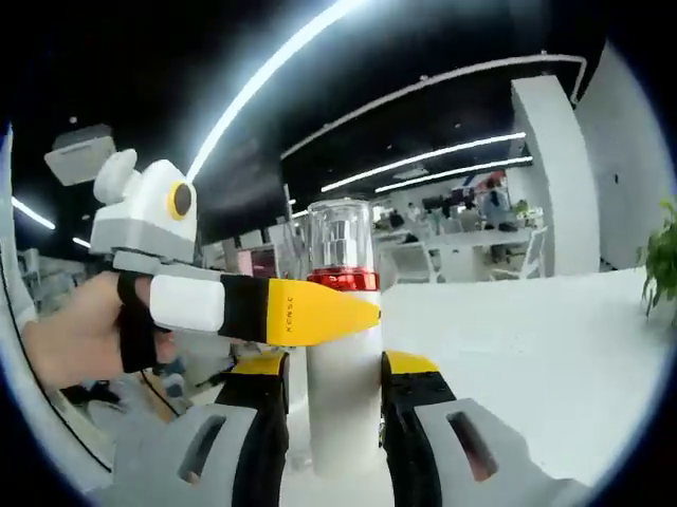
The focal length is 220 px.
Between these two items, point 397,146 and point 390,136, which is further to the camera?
point 397,146

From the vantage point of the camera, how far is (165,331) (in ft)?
0.336

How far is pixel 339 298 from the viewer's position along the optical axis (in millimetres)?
87

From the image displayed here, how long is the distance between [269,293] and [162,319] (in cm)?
4.7

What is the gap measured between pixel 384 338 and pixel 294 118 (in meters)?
3.003

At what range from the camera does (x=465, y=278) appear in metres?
2.115

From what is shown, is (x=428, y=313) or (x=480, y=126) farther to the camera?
(x=480, y=126)

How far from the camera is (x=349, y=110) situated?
261.7 centimetres

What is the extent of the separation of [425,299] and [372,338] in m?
0.953

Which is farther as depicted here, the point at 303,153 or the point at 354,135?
the point at 303,153

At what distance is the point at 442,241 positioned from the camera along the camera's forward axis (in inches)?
103.78

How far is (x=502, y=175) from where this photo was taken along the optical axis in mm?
3980

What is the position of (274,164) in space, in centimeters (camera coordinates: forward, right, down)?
(57.4, -16.8, -25.4)

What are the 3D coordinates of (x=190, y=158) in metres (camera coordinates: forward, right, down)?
(2.542, -2.080, -1.395)

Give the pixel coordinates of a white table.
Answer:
[550, 349]

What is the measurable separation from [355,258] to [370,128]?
3854 mm

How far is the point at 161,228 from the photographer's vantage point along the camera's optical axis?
106 millimetres

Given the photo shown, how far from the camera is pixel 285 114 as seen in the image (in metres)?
2.525
